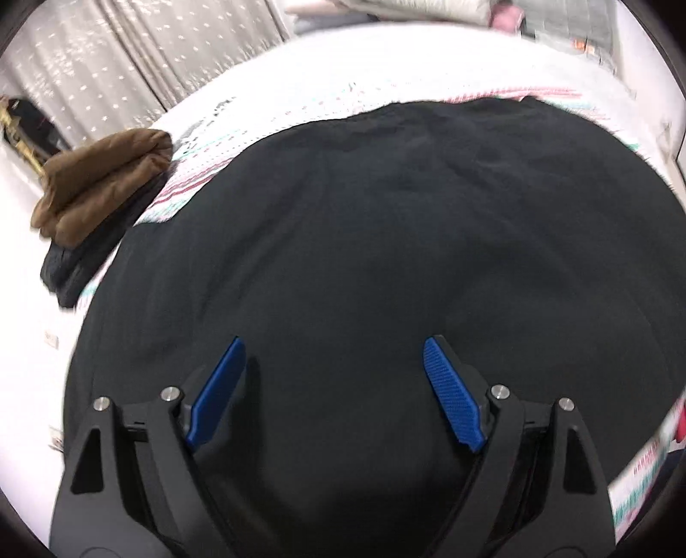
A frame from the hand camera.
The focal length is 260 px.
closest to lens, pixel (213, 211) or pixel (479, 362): Pixel (479, 362)
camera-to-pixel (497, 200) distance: 6.4 inches
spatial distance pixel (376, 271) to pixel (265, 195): 4.5 inches
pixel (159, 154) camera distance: 14.7 inches
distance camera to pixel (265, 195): 8.0 inches
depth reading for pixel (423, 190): 7.0 inches
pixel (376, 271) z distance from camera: 6.0 inches
